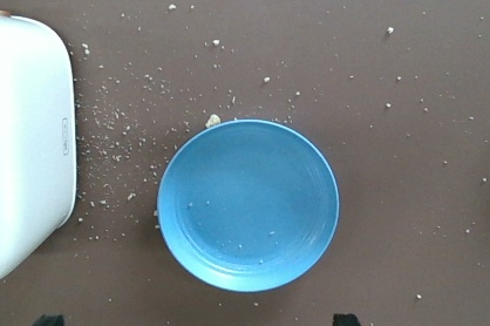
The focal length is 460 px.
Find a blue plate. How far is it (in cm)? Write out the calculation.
Pixel: (250, 199)
Endpoints: (158, 205), (338, 205)
Apparent size = 338 - 158 = 180 px
Physical size ≈ 19.6 cm
Distance = focal length × physical size / apparent size = 460 × 19.6 / 180 = 50.1 cm
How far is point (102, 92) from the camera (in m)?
0.489
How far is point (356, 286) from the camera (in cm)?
54.5
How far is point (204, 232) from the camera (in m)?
0.522
